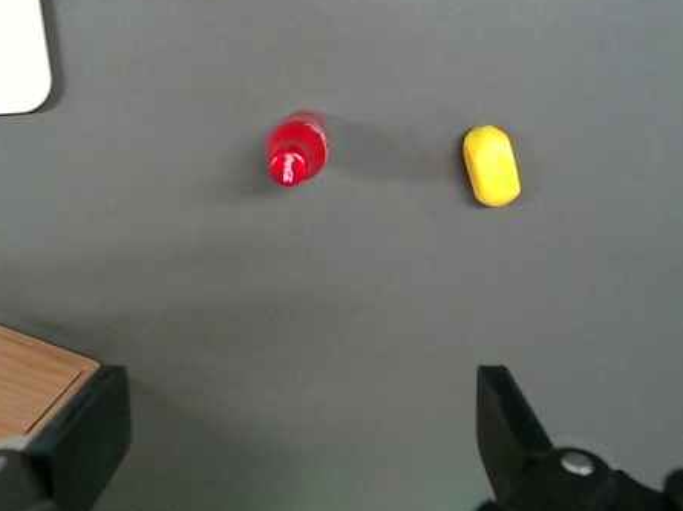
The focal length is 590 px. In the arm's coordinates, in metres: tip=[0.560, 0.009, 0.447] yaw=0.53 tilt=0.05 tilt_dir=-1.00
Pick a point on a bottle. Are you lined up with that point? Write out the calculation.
Bottle: at (297, 147)
Going straight down, the gripper lands at: (323, 157)
Gap right in the picture ≈ -0.021 m
Gap up in the picture ≈ 0.014 m
Picture right, in the arm's axes = (cos(yaw), sin(yaw)) = (cos(0.53), sin(0.53)) = (0.863, 0.506)
Picture up, in the arm's axes = (-sin(yaw), cos(yaw)) = (-0.506, 0.863)
Move = gap right * picture right + gap up * picture up = -0.021 * (0.863, 0.506) + 0.014 * (-0.506, 0.863) = (-0.025, 0.001) m
Target = tip + move = (0.560, 0.009) + (-0.025, 0.001) = (0.535, 0.010) m
Length of the move = sqrt((-0.025)^2 + 0.001^2) = 0.025 m
Lined up (within 0.02 m)? 0.025 >= 0.02, so no
